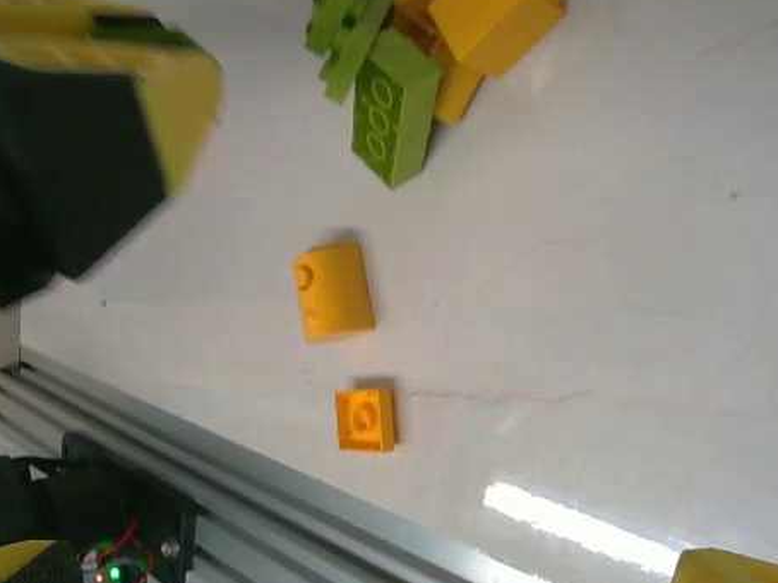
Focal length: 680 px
you're the gripper. is the green brick seen at (398, 78) less than 32 centimetres from your fingertips?
Yep.
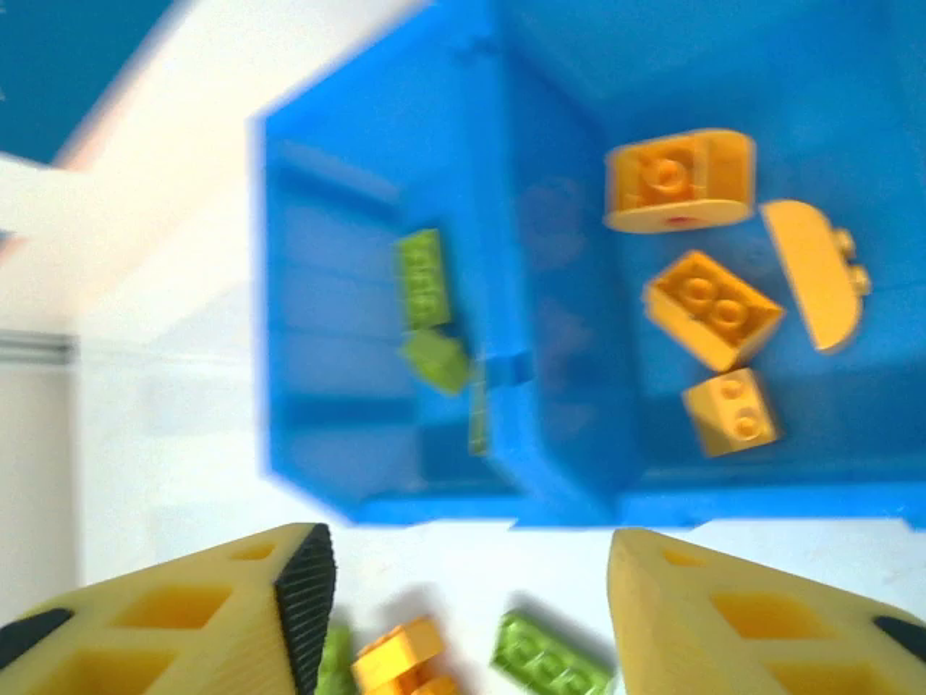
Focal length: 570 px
you're the gripper. is the green brick seen at (423, 281) less than 60 centimetres from your fingertips?
Yep.
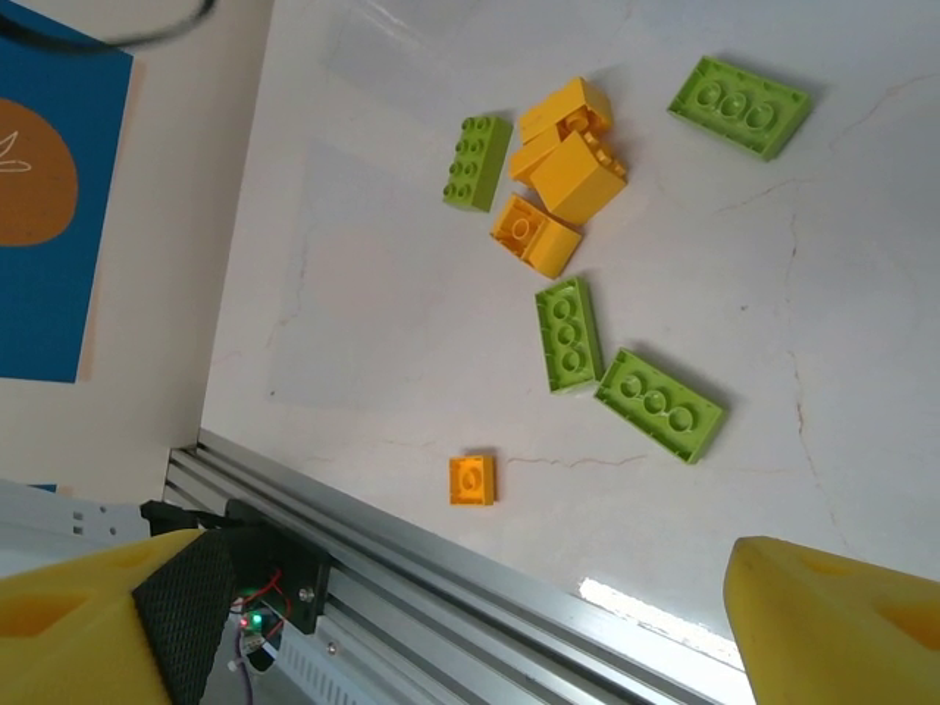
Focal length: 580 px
you're the gripper. is the green brick seen at (680, 419) less than 16 centimetres from your fingertips?
Nope.
